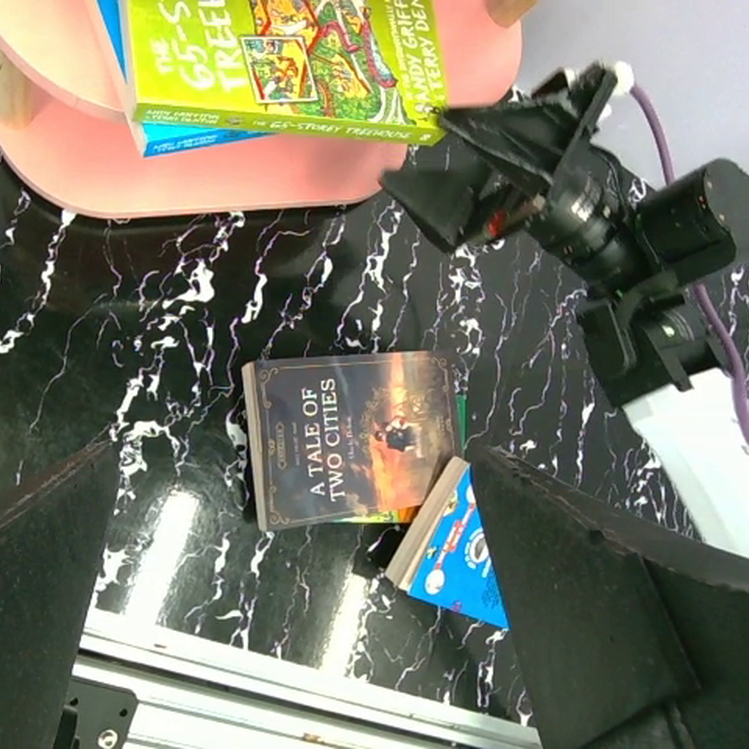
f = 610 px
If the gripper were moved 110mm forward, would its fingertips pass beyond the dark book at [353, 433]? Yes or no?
No.
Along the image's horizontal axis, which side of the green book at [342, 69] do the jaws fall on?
Left.
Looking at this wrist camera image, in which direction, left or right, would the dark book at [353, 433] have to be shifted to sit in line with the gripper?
Left.
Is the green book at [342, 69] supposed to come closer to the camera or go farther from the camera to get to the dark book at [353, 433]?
Farther.
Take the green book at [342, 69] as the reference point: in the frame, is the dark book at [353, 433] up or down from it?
Down.
